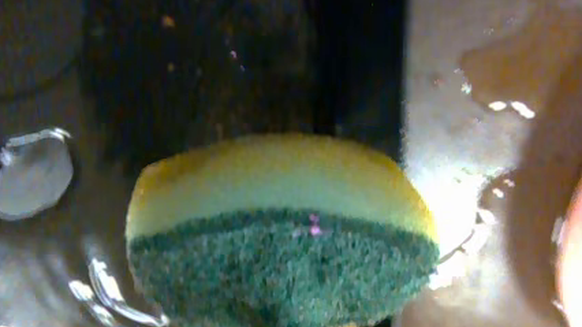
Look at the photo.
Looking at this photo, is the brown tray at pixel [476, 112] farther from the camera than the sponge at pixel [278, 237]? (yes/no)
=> yes
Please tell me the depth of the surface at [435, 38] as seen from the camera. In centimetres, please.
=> Maybe 13 centimetres.
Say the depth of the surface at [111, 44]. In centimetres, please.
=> Roughly 11 centimetres.
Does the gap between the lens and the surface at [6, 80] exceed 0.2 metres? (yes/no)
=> no
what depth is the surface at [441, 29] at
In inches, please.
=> 5 inches, roughly.
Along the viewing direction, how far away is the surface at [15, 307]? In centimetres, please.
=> It's roughly 13 centimetres from the lens.
